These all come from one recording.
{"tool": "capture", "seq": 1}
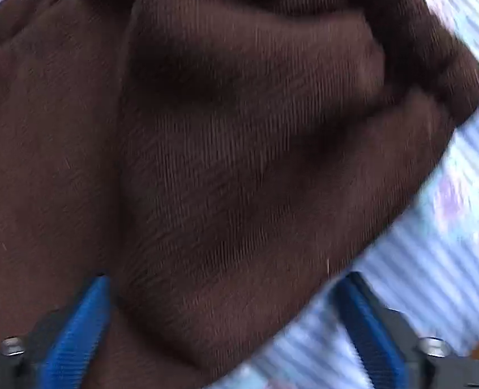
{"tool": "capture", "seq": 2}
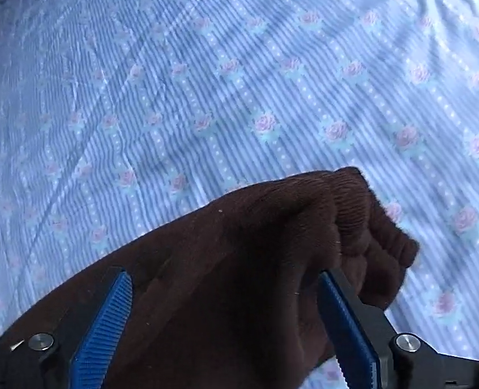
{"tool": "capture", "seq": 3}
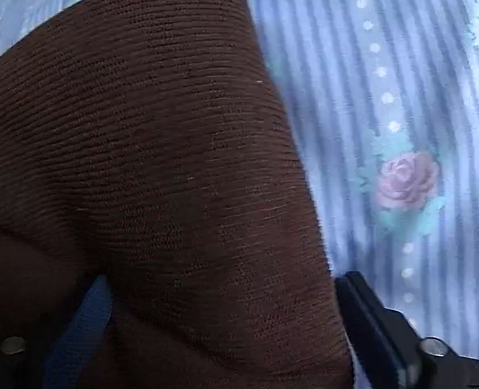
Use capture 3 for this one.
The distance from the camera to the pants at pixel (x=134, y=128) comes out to 9 centimetres.
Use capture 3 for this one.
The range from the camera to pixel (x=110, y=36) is 8 centimetres.
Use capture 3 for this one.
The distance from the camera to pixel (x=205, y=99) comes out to 9 centimetres.
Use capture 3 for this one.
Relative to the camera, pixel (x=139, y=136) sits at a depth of 9 centimetres.
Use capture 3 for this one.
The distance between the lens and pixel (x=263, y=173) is 9 centimetres.
